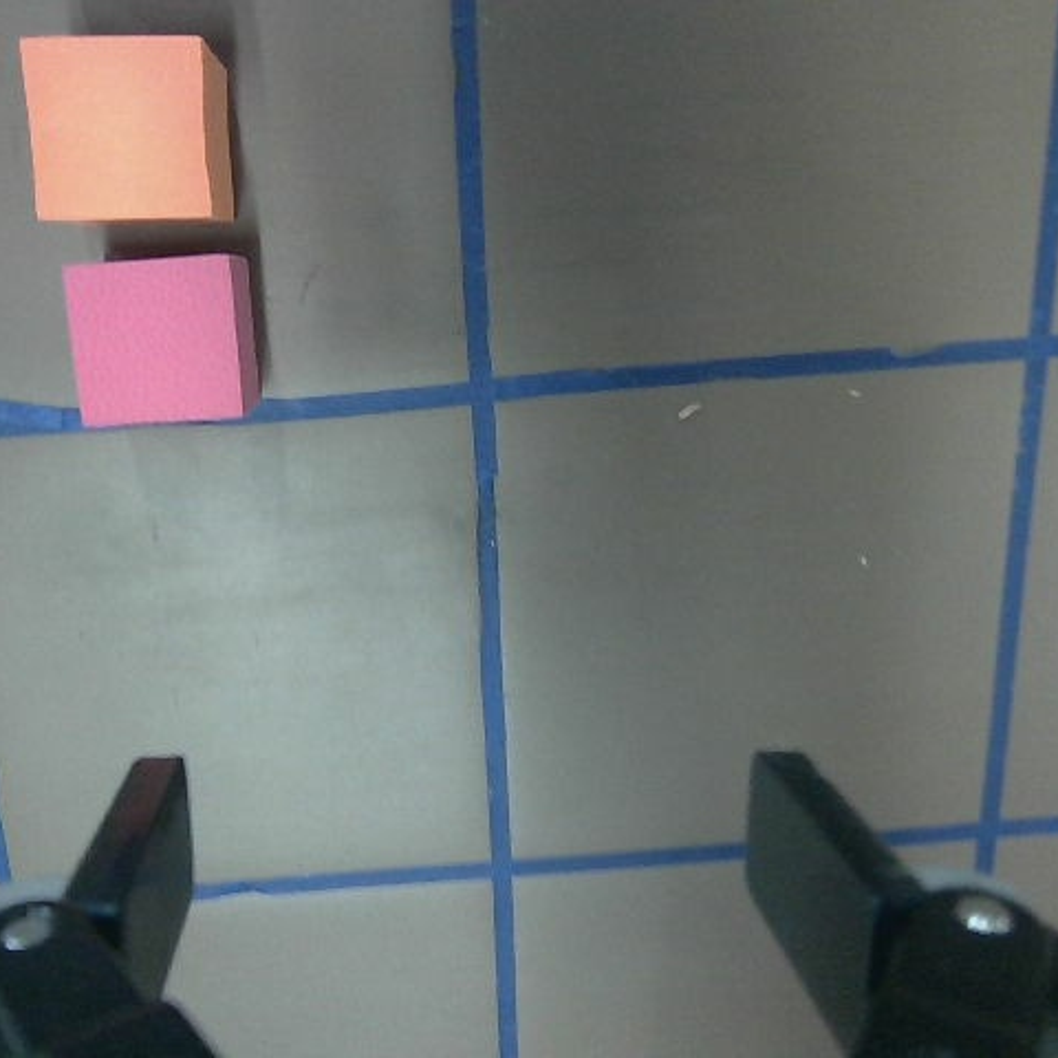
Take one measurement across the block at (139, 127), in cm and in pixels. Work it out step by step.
True size ≈ 7.1 cm
Opposite edges: (29, 127), (228, 127)
Apparent size = 228 − 29 = 199 px
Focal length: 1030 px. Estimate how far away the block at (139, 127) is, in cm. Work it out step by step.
Depth = focal length × true size ÷ apparent size = 1030 × 7.1 ÷ 199 = 36.7 cm
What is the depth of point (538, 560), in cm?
45.7
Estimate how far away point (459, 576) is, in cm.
45.9
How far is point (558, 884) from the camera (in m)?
0.500
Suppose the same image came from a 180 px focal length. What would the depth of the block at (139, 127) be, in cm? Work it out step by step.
Depth = focal length × true size ÷ apparent size = 180 × 7.1 ÷ 199 = 6.4 cm
